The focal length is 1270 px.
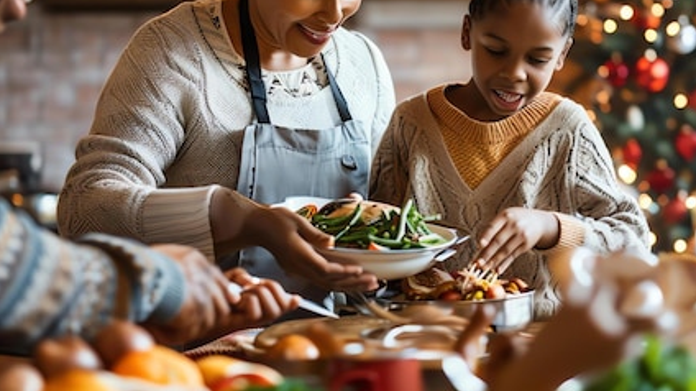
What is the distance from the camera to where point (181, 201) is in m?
2.11

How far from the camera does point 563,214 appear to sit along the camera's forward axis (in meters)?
2.30

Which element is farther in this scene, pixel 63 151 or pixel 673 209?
pixel 63 151

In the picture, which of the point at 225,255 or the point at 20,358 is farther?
the point at 225,255

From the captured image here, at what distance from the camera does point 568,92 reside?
5.71 m

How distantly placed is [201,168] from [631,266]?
1315mm

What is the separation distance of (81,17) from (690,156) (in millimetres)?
3127

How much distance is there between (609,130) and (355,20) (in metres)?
1.60

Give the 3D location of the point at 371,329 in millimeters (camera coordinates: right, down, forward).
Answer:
(32, 181, 1728)

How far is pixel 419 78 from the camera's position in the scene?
642 centimetres

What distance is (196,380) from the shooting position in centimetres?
118

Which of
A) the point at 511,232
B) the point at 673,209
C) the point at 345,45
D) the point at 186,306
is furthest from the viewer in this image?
the point at 673,209

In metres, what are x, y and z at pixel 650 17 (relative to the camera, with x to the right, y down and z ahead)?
(1.27, -0.75, 5.30)

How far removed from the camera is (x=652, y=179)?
519 centimetres

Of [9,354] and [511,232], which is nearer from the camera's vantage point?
[9,354]

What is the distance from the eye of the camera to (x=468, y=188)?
2.40 meters

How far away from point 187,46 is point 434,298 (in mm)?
747

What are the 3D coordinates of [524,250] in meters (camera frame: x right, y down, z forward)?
(0.30, 0.09, 2.16)

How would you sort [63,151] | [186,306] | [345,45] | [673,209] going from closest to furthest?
[186,306] < [345,45] < [673,209] < [63,151]

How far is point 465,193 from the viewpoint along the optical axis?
2404mm

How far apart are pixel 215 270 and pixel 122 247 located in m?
0.15

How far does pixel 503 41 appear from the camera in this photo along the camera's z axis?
7.58 ft

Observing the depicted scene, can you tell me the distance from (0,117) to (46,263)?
5.54m
